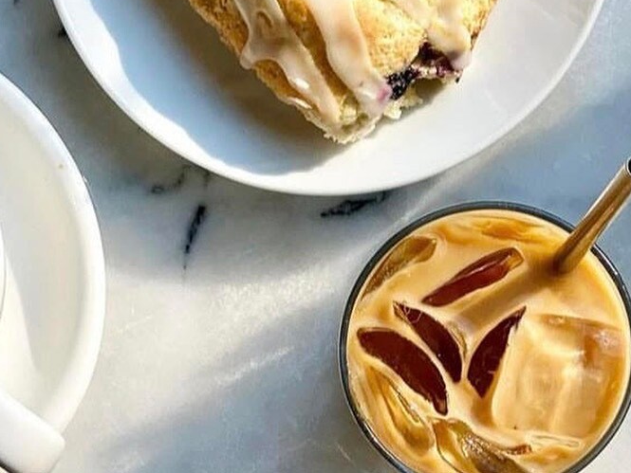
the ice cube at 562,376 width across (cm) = 3.9
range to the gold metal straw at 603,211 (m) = 0.600
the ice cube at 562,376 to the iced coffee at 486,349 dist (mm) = 23
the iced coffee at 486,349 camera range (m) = 0.645
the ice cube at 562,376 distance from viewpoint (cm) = 64.7
